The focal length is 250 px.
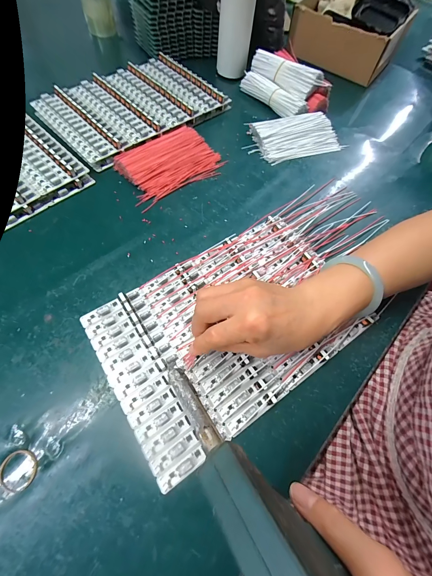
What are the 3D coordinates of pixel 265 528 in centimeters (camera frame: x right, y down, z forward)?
(2.3, 11.3, 11.9)

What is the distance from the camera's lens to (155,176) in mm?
381

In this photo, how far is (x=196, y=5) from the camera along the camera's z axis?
47.6 cm

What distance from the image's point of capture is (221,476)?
0.14 metres

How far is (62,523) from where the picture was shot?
0.21 meters

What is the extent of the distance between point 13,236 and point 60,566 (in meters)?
0.34

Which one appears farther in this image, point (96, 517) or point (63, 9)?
point (63, 9)

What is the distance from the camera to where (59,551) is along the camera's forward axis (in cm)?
20.2

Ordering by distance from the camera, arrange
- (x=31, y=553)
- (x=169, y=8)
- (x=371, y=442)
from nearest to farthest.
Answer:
(x=31, y=553) → (x=371, y=442) → (x=169, y=8)

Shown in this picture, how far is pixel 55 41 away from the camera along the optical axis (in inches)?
33.34

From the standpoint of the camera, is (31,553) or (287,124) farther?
(287,124)

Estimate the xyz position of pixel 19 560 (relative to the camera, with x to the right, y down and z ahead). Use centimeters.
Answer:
(-15.4, 21.3, 19.8)

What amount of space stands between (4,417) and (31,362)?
0.05 meters

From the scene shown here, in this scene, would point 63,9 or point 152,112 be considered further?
point 63,9

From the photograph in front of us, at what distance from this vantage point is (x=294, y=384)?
0.27m

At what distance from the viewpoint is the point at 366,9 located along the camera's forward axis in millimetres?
527

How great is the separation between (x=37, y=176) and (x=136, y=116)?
7.53 inches

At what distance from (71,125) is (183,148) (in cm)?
18.2

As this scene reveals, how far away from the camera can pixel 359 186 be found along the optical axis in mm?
418

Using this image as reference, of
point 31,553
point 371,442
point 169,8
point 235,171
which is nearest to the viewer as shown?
point 31,553

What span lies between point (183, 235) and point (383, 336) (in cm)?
28.4

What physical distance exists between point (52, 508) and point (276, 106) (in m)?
0.66

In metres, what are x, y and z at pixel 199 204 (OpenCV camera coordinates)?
(-0.025, -0.125, 0.378)
